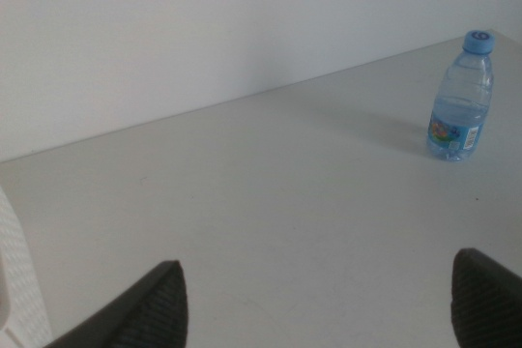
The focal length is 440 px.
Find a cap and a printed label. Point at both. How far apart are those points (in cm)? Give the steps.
Cap: pixel (479, 39), depth ≈ 46.7 cm
Printed label: pixel (451, 136), depth ≈ 53.9 cm
Difference across the image ≈ 9.8 cm
Depth difference = 53.9 - 46.7 = 7.2 cm
Total distance = sqrt(difference across the image^2 + depth difference^2) = sqrt(9.8^2 + 7.2^2) = 12.2 cm
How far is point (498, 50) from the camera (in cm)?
78.5
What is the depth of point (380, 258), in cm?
45.9
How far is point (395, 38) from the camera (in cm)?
74.1
